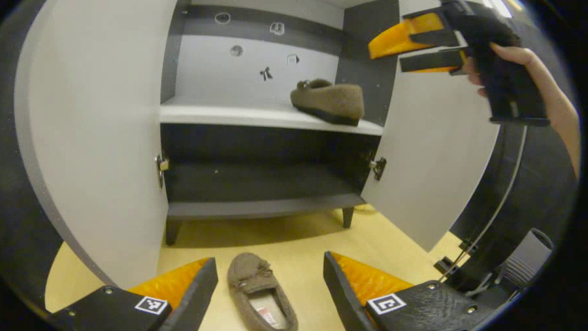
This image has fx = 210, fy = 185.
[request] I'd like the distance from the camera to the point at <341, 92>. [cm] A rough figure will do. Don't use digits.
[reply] Thirty-four centimetres
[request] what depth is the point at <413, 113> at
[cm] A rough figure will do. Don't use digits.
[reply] Thirty-eight centimetres
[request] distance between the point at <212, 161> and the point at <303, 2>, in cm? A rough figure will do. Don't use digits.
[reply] Sixty-two centimetres
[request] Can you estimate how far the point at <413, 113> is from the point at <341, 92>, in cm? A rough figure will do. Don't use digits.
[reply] Eighteen centimetres
